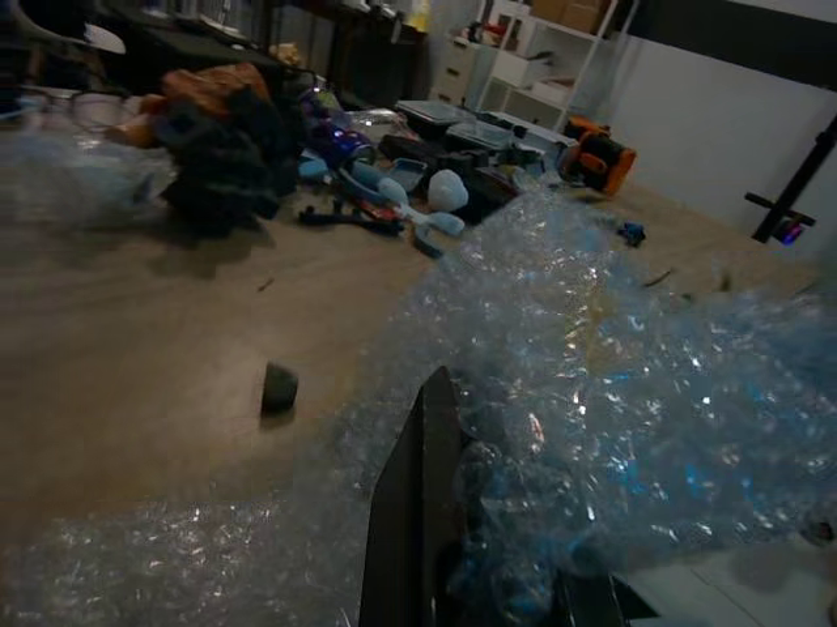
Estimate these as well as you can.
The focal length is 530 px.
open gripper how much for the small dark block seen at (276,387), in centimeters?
1.8
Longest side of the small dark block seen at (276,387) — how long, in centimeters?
2.5
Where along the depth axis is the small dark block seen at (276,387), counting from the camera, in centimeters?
28.5
